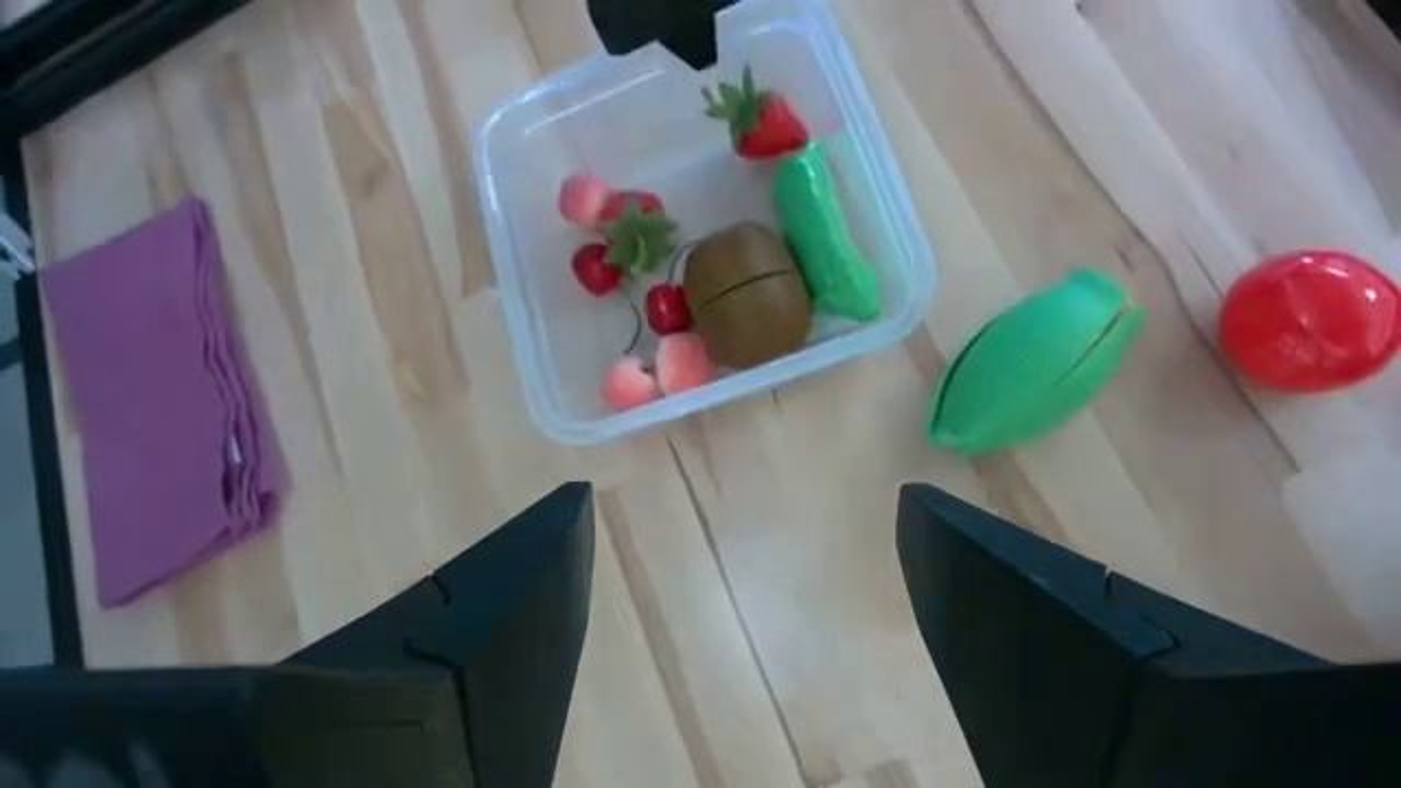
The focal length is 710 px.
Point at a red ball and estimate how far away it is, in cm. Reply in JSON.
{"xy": [1310, 309], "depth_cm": 25.5}
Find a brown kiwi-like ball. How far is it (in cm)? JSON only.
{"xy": [747, 287], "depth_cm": 29.8}
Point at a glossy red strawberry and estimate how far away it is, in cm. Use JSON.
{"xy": [767, 128], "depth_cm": 33.5}
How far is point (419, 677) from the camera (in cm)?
5.2
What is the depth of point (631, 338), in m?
0.360
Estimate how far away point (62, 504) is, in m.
0.421
